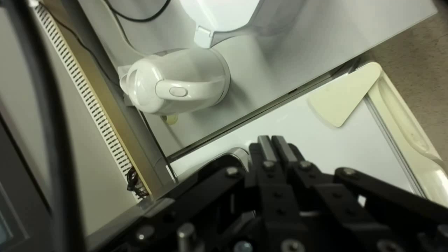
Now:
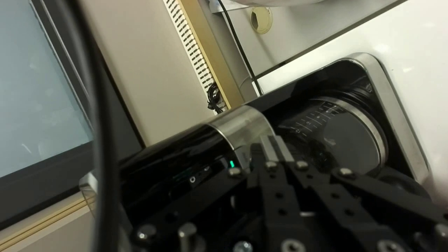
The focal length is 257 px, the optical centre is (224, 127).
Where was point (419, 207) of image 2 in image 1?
on the gripper
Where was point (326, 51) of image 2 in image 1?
[217, 144]
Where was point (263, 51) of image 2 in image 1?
[172, 137]
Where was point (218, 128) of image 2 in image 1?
hidden
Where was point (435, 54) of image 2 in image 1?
hidden
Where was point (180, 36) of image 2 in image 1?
[98, 128]
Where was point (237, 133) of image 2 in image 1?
hidden
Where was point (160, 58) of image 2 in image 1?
[78, 149]
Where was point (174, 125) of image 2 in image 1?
[94, 210]
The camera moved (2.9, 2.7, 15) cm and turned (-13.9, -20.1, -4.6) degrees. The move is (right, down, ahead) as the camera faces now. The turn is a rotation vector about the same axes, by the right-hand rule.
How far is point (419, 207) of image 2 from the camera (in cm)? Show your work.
In image 1: it moves with the camera, so can't triangulate
Depth ~ 10.0 cm
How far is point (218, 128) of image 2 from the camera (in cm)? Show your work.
In image 1: hidden, so can't triangulate
Depth ~ 19.8 cm
